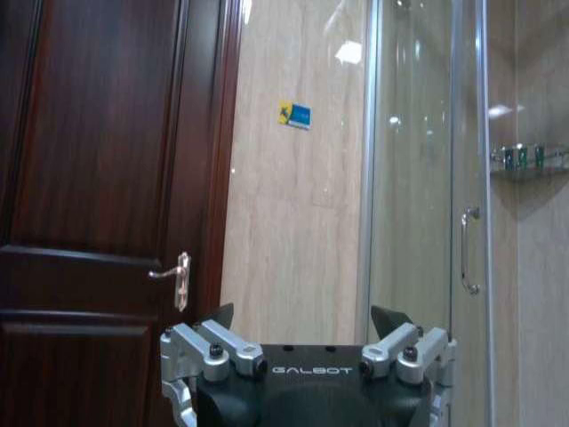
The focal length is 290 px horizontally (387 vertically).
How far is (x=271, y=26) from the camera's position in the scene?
1.060m

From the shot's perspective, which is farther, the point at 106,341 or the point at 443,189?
the point at 106,341

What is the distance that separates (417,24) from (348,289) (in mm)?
868

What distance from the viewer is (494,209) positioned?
4.453ft

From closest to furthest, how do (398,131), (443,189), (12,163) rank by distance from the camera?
(443,189) → (12,163) → (398,131)

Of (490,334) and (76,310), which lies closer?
(490,334)

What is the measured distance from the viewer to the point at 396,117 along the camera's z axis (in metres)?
1.175

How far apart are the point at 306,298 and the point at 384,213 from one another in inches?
15.51

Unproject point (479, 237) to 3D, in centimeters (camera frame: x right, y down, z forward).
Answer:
(46.2, 4.3, 69.9)

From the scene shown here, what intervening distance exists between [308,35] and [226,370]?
1.127m

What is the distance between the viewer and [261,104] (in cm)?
102.6

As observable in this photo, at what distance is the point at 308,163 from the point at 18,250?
927 mm

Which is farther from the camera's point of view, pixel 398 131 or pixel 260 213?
pixel 398 131

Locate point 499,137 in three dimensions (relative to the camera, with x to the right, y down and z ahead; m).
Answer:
(1.019, -0.280, 1.400)

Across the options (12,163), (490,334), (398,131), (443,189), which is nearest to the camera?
(490,334)

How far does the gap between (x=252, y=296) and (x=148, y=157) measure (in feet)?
1.655

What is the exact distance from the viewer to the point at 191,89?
1.046m

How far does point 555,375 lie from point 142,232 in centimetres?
166.5

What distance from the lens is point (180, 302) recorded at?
974 mm

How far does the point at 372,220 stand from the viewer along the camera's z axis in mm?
1098

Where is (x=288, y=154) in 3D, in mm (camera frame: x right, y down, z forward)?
(-4, -162, 1042)

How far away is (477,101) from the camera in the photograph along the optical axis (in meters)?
0.743

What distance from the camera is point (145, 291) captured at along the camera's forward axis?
949 millimetres
